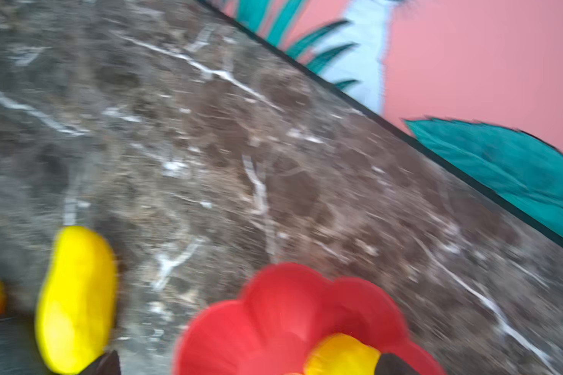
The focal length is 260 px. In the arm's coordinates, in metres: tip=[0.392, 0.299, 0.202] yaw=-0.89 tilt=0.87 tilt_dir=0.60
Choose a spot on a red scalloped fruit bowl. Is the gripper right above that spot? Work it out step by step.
Red scalloped fruit bowl: pixel (250, 340)
Spot straight below the gripper: (228, 345)
Error right in the image ≈ 0.022 m
Error up in the image ≈ 0.003 m
Image right, in the arm's axes = (cos(yaw), sin(yaw)) = (cos(-0.89), sin(-0.89)) = (0.629, -0.777)
Image up, in the arm's axes = (-sin(yaw), cos(yaw)) = (0.777, 0.629)
Move = error right × image right + error up × image up = 0.022 × (0.629, -0.777) + 0.003 × (0.777, 0.629) = (0.016, -0.015) m
Goal = tip + move = (0.392, 0.299) + (0.016, -0.015) = (0.408, 0.284) m
Distance to move = √(0.016² + (-0.015)²) = 0.022 m
Lined up (within 0.02 m)? 0.022 ≥ 0.02, so no
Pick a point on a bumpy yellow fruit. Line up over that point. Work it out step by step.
Bumpy yellow fruit: pixel (74, 316)
Spot straight below the gripper: (228, 345)
Error right in the image ≈ -0.130 m
Error up in the image ≈ 0.023 m
Image right, in the arm's axes = (cos(yaw), sin(yaw)) = (cos(-0.89), sin(-0.89)) = (0.629, -0.777)
Image up, in the arm's axes = (-sin(yaw), cos(yaw)) = (0.777, 0.629)
Move = error right × image right + error up × image up = -0.130 × (0.629, -0.777) + 0.023 × (0.777, 0.629) = (-0.064, 0.115) m
Goal = tip + move = (0.392, 0.299) + (-0.064, 0.115) = (0.328, 0.414) m
Distance to move = √((-0.064)² + 0.115²) = 0.132 m
Lined up to begin with (within 0.02 m)? 0.132 ≥ 0.02, so no
